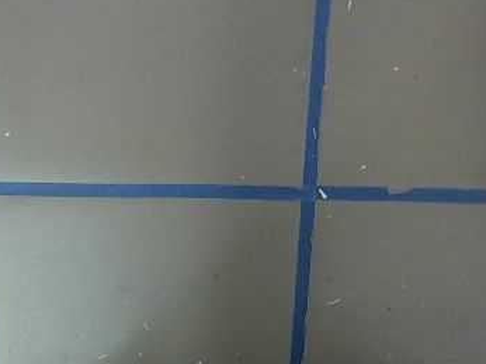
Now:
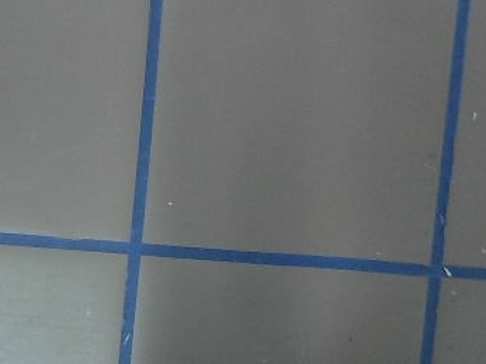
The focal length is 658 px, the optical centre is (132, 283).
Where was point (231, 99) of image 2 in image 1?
[66, 8]
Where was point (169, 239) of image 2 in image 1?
[11, 176]
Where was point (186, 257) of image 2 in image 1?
[31, 195]
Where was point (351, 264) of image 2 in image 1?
[214, 192]
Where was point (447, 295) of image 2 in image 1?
[323, 220]
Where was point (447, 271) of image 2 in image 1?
[322, 193]
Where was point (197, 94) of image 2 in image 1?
[28, 6]
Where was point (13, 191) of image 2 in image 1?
out of view
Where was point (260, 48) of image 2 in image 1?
out of view
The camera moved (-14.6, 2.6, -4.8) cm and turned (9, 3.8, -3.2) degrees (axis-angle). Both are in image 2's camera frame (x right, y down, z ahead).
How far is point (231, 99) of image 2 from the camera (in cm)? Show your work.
Match in image 1: (66, 8)
Lens distortion: small
Without the rotation = (66, 8) rotated by (-9, -3.8, 3.2) degrees = (38, 117)
Shift in x = 38 - 231 = -193 px
Pixels from centre = 38 - 132 = -94 px
Depth = (focal length * move right - pixels from centre * move ahead) / shift = (658 * (-14.6) - (-94) * (-4.8)) / (-193) = (-9606.8 - 451.2) / (-193) = -10058 / (-193) = 52.1 cm
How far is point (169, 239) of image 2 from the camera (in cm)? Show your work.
Match in image 1: (11, 176)
Lens distortion: small
Without the rotation = (11, 176) rotated by (-9, -3.8, 3.2) degrees = (-29, 272)
Shift in x = -29 - 169 = -198 px
Pixels from centre = -29 - 132 = -161 px
Depth = (focal length * move right - pixels from centre * move ahead) / shift = (658 * (-14.6) - (-161) * (-4.8)) / (-198) = (-9606.8 - 772.8) / (-198) = -10379.6 / (-198) = 52.4 cm
